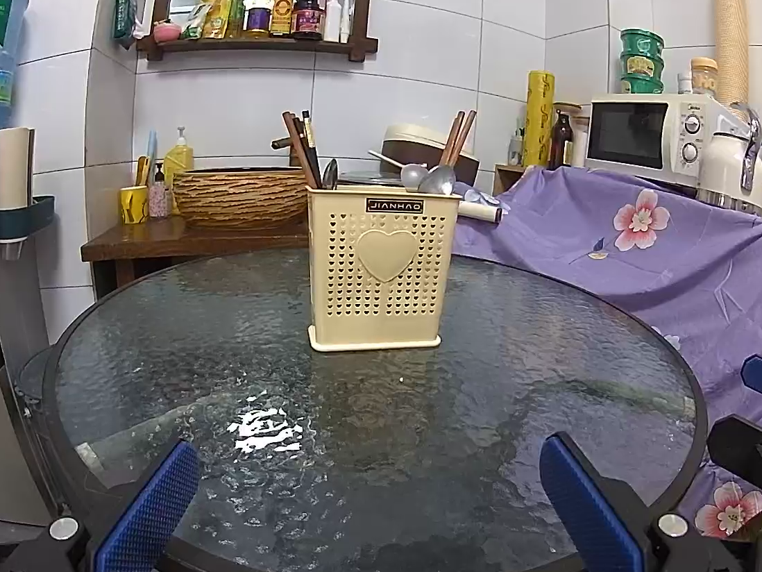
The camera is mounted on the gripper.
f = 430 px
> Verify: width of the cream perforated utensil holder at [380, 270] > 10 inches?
No.
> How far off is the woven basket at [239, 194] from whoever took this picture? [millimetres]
908 millimetres or so.
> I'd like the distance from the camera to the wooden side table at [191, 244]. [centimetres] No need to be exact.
89 centimetres or so.
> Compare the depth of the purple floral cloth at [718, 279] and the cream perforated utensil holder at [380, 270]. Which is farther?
Looks like the purple floral cloth.
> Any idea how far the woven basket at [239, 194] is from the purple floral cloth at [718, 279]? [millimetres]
I get 1029 millimetres.
